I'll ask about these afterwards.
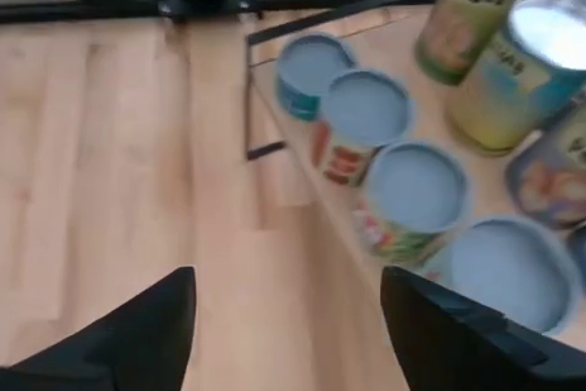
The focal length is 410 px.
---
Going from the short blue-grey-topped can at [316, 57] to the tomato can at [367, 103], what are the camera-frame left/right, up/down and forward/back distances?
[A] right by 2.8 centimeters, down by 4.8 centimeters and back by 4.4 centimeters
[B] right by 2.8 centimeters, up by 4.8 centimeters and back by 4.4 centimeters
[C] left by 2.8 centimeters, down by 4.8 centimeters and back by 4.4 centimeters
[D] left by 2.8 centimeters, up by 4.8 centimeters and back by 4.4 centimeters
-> A
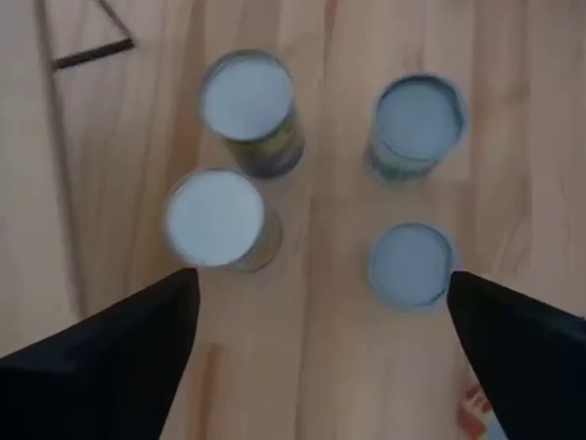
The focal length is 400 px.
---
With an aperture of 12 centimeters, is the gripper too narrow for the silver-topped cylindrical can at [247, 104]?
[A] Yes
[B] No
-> B
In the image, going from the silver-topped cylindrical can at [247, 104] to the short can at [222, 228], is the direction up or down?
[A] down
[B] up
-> A
